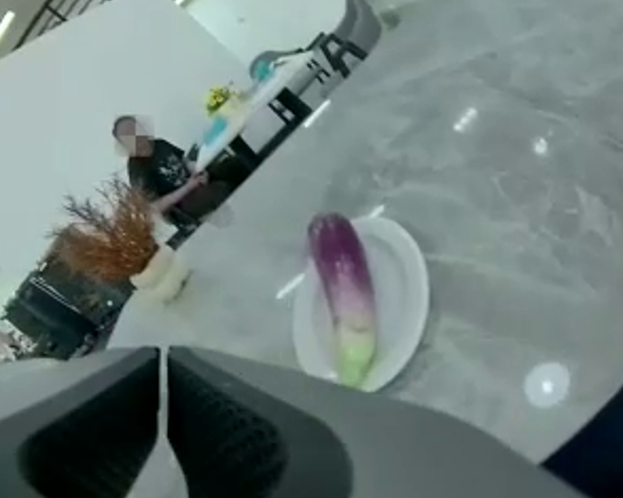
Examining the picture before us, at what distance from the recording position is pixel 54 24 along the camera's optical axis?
307.6 centimetres

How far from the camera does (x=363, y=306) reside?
0.887 feet

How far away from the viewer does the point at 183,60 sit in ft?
8.341

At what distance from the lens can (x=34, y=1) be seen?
342.1 cm

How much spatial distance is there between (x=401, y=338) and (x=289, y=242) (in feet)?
0.757

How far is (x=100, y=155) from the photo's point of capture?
2667 mm

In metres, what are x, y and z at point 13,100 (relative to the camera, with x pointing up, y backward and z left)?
(1.563, -2.114, 3.003)

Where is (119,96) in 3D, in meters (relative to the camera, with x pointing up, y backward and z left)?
(1.496, -2.477, 1.760)

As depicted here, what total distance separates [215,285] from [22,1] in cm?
761.9

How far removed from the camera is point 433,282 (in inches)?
10.87

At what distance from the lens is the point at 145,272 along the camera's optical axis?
537mm

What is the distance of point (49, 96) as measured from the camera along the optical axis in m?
2.239

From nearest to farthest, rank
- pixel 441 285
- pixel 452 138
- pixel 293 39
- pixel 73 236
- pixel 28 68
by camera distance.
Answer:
pixel 441 285, pixel 452 138, pixel 73 236, pixel 28 68, pixel 293 39

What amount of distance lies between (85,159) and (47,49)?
128.3cm

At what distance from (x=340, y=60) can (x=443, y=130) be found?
133.1 centimetres

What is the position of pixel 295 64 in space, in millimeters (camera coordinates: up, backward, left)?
(750, -1233, 19)

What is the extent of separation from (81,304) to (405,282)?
11.533ft

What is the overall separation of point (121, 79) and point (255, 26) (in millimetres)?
3334

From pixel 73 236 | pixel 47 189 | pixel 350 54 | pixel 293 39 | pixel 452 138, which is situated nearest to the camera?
pixel 452 138

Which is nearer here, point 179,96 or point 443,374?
point 443,374

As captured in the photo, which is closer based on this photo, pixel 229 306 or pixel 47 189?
pixel 229 306

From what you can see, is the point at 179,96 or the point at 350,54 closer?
the point at 350,54

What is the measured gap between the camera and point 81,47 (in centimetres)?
216.0
